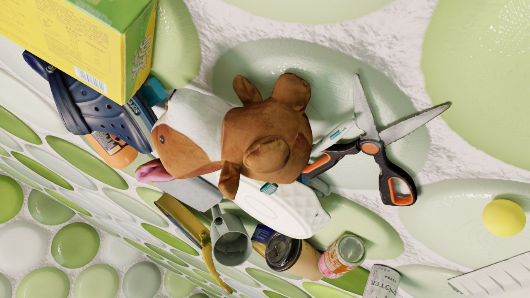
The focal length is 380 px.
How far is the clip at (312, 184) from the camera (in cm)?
55.8
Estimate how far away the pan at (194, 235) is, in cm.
90.8
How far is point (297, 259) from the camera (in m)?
0.76
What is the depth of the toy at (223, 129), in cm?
41.8
